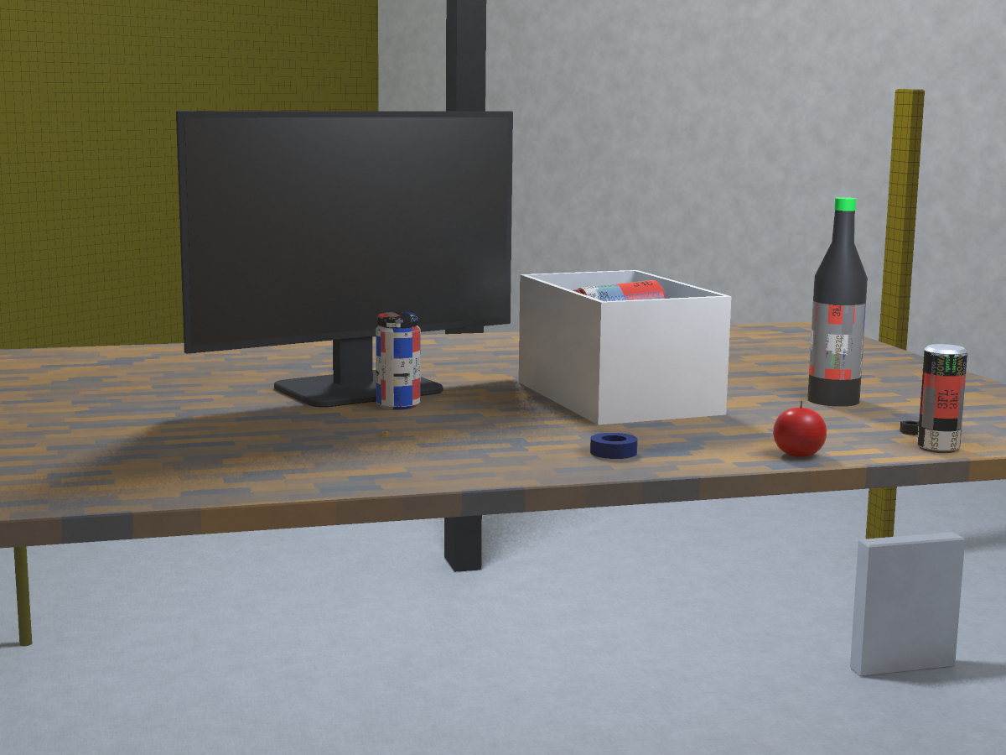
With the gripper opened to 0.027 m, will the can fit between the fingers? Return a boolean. false
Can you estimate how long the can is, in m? 0.14
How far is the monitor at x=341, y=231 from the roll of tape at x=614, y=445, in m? 0.58
